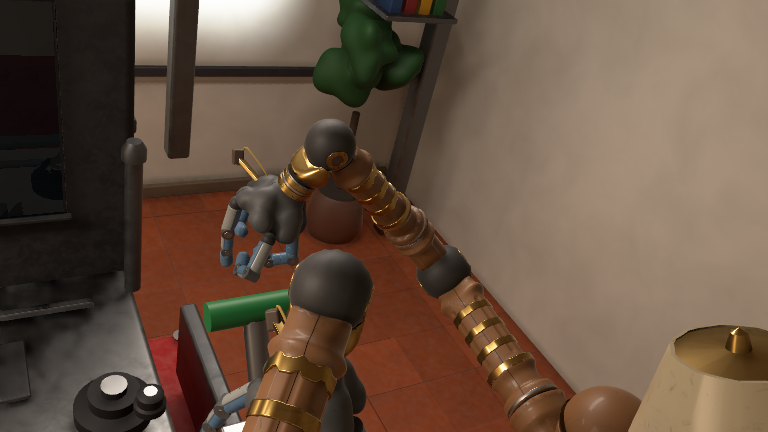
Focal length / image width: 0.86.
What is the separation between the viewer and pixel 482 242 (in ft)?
14.097

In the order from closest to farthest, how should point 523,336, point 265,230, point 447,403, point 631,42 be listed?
point 265,230, point 631,42, point 447,403, point 523,336

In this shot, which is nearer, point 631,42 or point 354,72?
point 631,42

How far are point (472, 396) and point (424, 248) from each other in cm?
248.1

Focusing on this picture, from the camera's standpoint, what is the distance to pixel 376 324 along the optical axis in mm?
3813

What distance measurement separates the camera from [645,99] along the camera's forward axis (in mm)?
3117

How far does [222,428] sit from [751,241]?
7.716 ft

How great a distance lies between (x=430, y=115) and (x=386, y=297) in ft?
4.552

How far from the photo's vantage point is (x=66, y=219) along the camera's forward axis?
1700 millimetres

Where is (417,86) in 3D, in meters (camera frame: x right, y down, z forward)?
(0.198, -0.766, 3.935)

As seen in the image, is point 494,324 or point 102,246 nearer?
point 494,324

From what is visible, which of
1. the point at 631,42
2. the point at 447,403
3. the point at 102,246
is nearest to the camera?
the point at 102,246

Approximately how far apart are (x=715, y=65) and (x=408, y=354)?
2073 mm

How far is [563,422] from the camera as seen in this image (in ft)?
3.348

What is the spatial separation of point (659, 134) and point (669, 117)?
0.301 feet

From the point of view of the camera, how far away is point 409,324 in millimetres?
3874

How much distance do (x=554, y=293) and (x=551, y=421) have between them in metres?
2.763

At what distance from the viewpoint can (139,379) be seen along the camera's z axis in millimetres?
1569

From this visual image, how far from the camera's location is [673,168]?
3.026 metres

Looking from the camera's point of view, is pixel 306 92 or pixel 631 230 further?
pixel 306 92

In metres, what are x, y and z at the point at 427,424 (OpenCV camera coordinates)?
(0.216, 1.035, 3.302)

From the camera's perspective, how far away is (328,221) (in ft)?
13.931

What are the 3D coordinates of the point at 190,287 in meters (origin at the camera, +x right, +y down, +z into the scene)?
(-1.084, 0.401, 3.730)
